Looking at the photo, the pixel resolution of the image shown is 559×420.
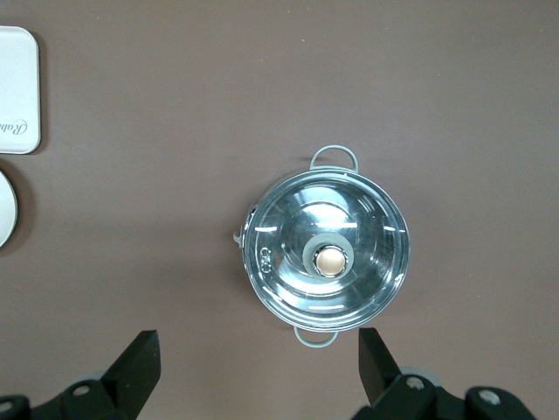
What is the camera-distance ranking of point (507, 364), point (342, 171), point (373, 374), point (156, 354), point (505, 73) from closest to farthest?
point (373, 374) < point (156, 354) < point (342, 171) < point (505, 73) < point (507, 364)

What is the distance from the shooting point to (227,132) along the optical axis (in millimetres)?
610

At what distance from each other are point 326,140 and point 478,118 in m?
0.275

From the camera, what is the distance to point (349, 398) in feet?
2.136

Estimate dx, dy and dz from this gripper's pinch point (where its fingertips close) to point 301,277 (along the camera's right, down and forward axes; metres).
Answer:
(0.044, 0.050, 0.397)

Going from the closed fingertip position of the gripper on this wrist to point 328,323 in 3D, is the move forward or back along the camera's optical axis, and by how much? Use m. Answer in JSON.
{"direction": "forward", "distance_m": 0.363}

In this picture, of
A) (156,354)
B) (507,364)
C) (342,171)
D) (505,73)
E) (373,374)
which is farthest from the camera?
(507,364)

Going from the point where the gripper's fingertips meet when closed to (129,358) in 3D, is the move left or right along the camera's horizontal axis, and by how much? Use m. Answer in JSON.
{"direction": "left", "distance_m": 0.045}

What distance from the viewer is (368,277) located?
0.549 meters

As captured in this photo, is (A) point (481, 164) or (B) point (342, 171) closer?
(B) point (342, 171)

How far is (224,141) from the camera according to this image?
2.005 feet

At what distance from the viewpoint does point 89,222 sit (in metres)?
0.629

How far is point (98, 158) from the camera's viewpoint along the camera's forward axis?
0.618 meters

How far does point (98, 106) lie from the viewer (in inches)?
23.97

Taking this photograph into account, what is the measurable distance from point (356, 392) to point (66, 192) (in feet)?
2.193

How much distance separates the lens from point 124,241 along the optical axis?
0.631 metres

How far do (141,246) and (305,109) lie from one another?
394 millimetres

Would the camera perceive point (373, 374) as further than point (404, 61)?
No

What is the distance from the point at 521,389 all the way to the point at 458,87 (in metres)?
0.583

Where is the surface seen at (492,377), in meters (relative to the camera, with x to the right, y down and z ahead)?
(0.405, 0.319, 0.644)

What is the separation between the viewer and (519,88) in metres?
0.595

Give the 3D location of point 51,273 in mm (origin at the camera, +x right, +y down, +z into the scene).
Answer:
(-438, 118, 639)

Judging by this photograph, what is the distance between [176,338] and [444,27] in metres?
0.748

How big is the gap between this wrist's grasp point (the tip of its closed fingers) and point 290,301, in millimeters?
383

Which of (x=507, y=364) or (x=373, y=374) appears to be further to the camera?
(x=507, y=364)

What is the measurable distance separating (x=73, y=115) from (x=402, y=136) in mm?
597

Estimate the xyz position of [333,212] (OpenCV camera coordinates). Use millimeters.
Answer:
(89, 1, 588)
